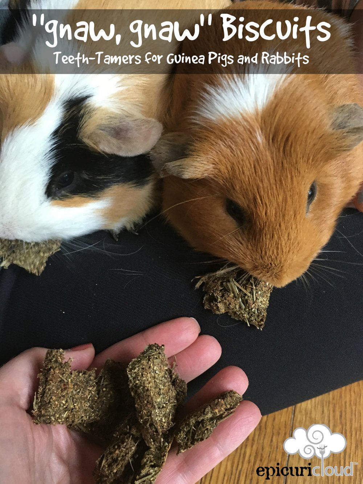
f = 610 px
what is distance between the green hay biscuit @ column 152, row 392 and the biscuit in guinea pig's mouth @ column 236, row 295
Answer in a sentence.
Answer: The vector from the green hay biscuit @ column 152, row 392 to the biscuit in guinea pig's mouth @ column 236, row 295 has a length of 69 millimeters.
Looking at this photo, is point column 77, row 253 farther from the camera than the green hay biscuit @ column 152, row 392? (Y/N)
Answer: Y.
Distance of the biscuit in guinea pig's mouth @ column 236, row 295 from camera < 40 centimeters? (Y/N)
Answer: Y.
